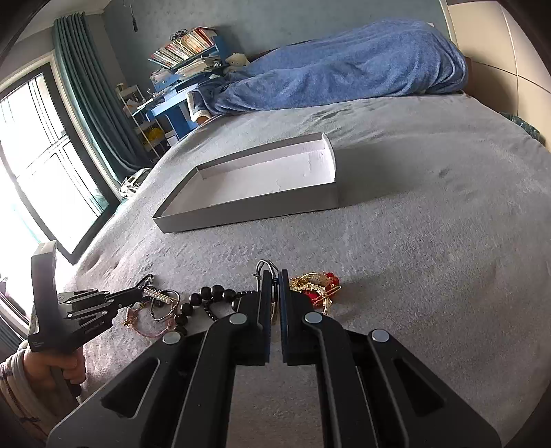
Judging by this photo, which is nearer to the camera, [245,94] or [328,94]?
[328,94]

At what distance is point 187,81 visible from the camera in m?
1.143

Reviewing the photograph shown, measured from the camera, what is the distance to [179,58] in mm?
1241

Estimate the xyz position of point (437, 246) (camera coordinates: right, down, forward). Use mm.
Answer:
(166, 20, 165)

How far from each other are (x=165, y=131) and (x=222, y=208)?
2.296 metres

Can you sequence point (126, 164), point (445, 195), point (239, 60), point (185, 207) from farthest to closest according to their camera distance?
1. point (126, 164)
2. point (239, 60)
3. point (185, 207)
4. point (445, 195)

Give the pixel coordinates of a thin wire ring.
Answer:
(267, 266)

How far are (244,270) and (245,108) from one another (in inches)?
37.29

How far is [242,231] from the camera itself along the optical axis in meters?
0.279

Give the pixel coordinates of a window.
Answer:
(41, 152)

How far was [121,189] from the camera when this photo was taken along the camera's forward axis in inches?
59.92

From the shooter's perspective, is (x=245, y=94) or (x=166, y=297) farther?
(x=245, y=94)

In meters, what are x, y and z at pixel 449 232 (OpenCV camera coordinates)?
(0.189, 0.006, 0.169)

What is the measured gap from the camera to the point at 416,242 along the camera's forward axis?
0.179m

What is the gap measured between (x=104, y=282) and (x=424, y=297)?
1.584 feet

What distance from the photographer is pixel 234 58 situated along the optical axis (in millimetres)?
1273

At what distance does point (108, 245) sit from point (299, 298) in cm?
50.4

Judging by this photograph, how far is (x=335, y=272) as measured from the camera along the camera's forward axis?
0.192m

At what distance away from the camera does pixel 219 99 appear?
0.936 meters
